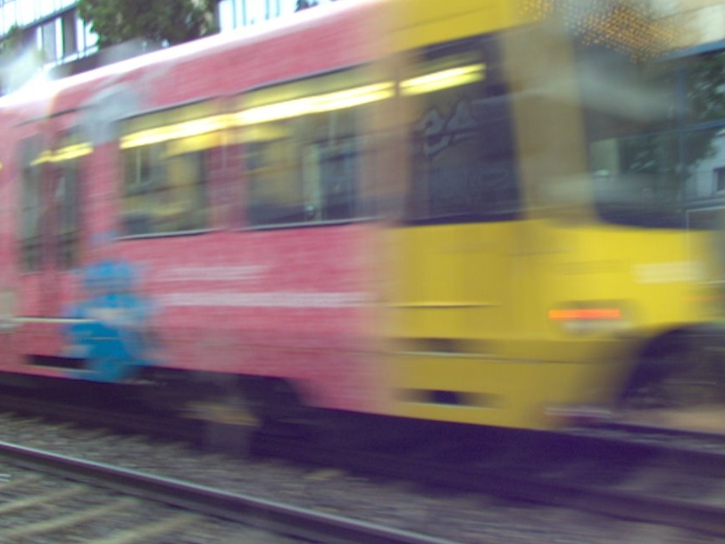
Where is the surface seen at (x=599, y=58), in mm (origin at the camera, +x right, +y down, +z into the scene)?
(1377, -1208, 5179)

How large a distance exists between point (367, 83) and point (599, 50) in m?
3.87

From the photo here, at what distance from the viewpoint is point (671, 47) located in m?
4.93

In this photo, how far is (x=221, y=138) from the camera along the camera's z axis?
34.4 feet

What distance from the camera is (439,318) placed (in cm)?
584

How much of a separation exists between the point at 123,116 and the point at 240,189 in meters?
2.67

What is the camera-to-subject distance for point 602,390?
5.20 meters

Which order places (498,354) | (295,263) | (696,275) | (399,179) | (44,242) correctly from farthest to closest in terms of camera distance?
(44,242) > (295,263) > (399,179) > (498,354) > (696,275)

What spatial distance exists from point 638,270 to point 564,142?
88 cm

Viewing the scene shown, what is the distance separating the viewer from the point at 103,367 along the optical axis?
9251 mm

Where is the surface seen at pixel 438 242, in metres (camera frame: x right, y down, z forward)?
(0.50, -0.19, 5.84)

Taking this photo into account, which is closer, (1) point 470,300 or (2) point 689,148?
(2) point 689,148

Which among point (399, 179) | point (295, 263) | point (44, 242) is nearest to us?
point (399, 179)

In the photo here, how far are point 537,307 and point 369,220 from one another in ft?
4.68

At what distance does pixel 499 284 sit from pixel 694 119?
1.49 m

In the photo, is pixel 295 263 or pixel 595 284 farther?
pixel 295 263

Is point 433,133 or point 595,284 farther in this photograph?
point 433,133

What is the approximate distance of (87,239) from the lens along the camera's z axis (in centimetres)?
849

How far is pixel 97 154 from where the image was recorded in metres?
8.59

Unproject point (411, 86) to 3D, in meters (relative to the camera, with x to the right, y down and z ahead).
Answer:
(0.48, -1.75, 8.61)

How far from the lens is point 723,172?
4842mm

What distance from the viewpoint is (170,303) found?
304 inches

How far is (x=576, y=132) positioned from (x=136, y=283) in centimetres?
446
